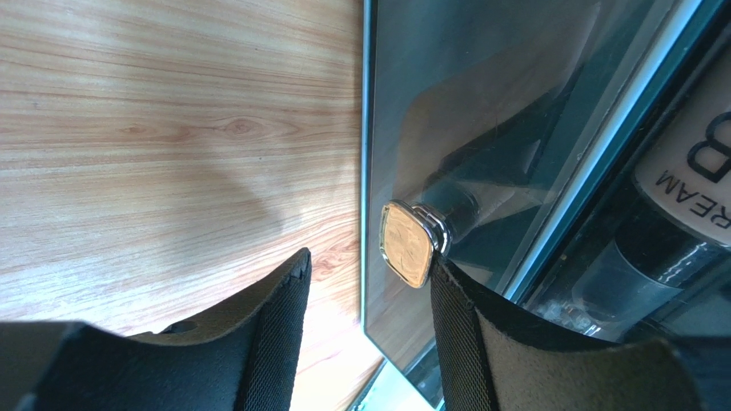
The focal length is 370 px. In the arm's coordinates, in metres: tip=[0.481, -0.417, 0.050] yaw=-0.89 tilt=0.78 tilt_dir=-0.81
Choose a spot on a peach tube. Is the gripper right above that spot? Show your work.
Peach tube: at (686, 162)
Spot straight below the gripper: (316, 211)
Offset right in the picture ≈ 0.026 m
Offset up in the picture ≈ 0.074 m
Picture right, in the arm's axes = (cos(yaw), sin(yaw)) = (cos(-0.89), sin(-0.89)) = (0.629, -0.777)
Picture up, in the arm's axes = (-sin(yaw), cos(yaw)) = (0.777, 0.629)
Move = offset right × picture right + offset up × picture up = 0.026 × (0.629, -0.777) + 0.074 × (0.777, 0.629) = (0.074, 0.026) m
New position = tip + move = (0.481, -0.417) + (0.074, 0.026) = (0.555, -0.391) m
Distance to move = √(0.074² + 0.026²) = 0.078 m
Lined up (within 0.02 m)? 0.078 ≥ 0.02, so no
